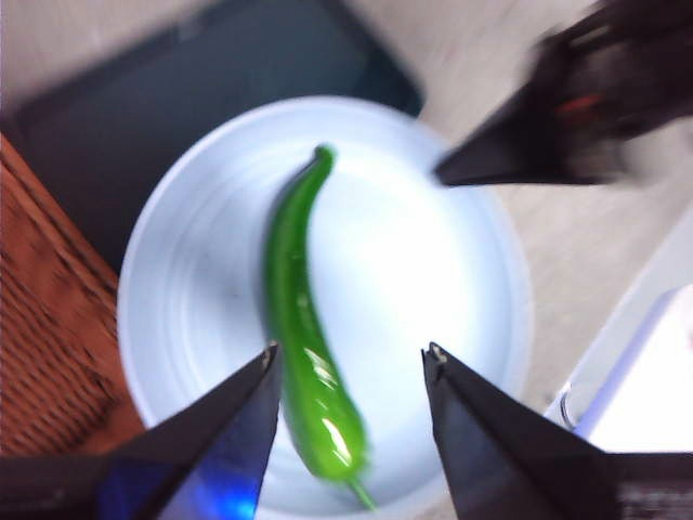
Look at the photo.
fingertip approach distance the plate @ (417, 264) = 20.7 cm
the plate L/R of the gripper = right
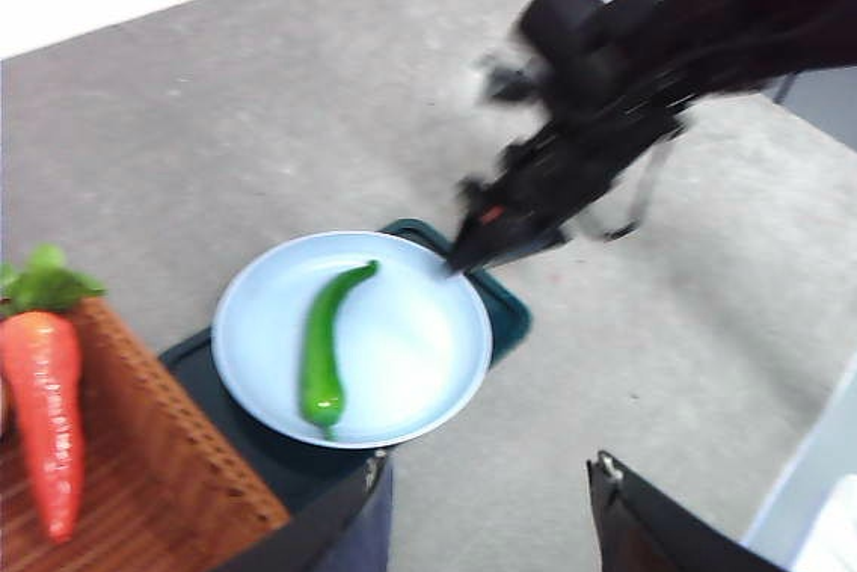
fingertip approach distance the carrot @ (38, 340) = 27.6 cm
the plate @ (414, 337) L/R of the gripper = left
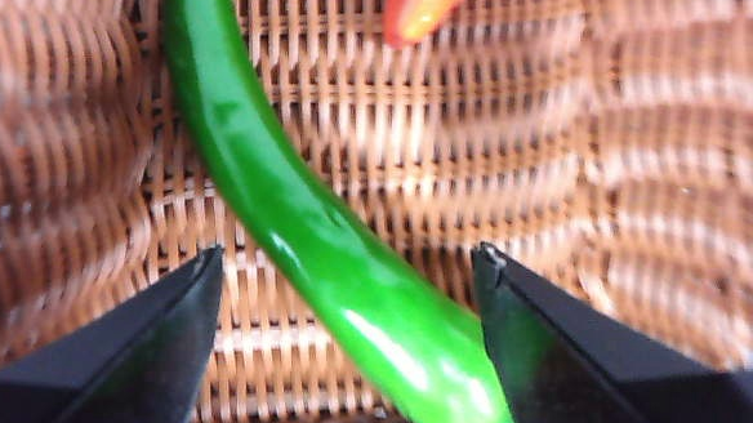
fingertip approach distance the wicker basket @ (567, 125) = 6.1 cm
the wicker basket L/R of the gripper = right
